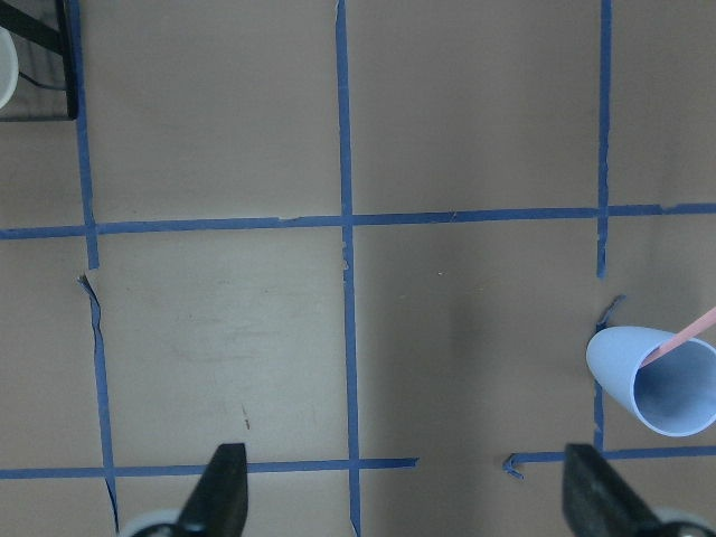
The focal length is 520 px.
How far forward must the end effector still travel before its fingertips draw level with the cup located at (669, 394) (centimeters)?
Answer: 28.2 centimeters
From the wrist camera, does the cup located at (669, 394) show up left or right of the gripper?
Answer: right
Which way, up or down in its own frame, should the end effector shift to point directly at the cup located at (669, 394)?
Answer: down
